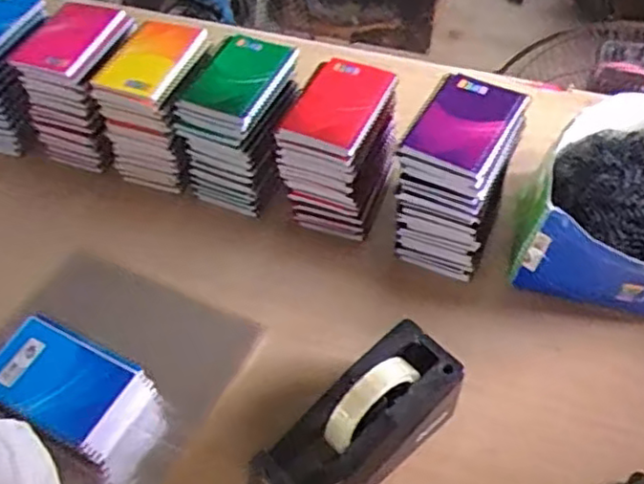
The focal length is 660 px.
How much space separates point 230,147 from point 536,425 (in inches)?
17.47

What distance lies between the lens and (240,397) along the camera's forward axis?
2.235 ft

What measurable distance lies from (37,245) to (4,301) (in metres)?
0.096

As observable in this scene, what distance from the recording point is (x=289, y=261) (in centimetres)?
79.9

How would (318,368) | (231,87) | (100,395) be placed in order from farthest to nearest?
(231,87)
(318,368)
(100,395)

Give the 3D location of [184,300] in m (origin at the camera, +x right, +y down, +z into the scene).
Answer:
(-0.155, 0.067, 0.749)

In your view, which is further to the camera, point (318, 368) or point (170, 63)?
point (170, 63)

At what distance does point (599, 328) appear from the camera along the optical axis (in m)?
0.720

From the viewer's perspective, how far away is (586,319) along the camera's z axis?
28.73 inches

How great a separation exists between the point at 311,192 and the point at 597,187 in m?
0.324

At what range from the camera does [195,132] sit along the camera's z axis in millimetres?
775

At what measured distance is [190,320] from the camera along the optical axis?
0.733m

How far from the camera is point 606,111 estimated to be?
78.8cm

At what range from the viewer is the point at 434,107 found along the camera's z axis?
2.376 ft

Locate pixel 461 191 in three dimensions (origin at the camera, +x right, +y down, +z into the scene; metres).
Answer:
(0.142, -0.051, 0.672)

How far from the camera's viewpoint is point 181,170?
85.1 centimetres

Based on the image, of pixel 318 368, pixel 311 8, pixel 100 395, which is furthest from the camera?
pixel 311 8

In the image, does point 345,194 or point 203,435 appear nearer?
point 203,435

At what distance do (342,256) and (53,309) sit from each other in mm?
339

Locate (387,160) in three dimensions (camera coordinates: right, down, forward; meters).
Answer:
(0.083, -0.104, 0.842)

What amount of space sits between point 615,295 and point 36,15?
31.65 inches

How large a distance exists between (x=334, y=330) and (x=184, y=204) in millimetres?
284
